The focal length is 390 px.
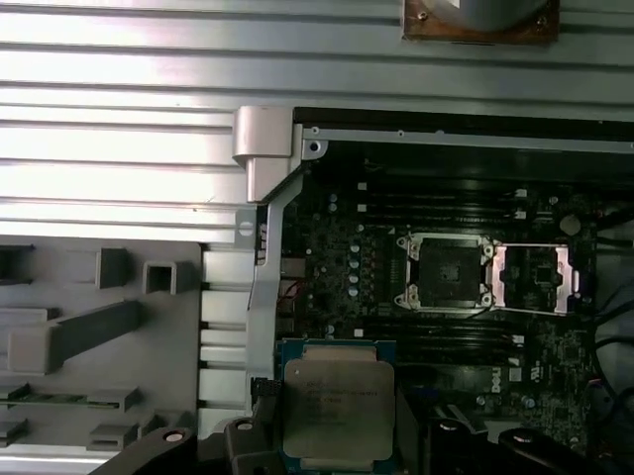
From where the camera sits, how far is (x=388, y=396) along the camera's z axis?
150 mm

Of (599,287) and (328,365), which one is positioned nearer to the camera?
(328,365)

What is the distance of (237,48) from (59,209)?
0.246m

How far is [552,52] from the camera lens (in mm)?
403

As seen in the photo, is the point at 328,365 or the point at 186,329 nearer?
the point at 328,365

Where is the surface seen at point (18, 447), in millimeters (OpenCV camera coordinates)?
(-301, 209, 394)

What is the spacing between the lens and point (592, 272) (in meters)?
0.376

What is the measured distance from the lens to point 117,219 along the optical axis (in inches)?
15.77

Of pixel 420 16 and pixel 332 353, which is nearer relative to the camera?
pixel 332 353

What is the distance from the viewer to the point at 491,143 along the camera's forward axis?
8.99 inches

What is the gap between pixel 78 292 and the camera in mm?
392

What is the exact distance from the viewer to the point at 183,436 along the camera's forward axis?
0.101 meters

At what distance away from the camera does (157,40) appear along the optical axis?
1.323 feet

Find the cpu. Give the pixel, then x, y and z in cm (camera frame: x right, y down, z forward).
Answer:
(337,410), at (0.9, 6.5, 15.0)

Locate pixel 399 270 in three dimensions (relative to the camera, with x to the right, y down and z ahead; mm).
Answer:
(81, 28, 375)

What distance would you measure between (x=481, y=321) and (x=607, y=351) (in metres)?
0.137

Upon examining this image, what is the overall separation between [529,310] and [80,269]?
1.401 ft
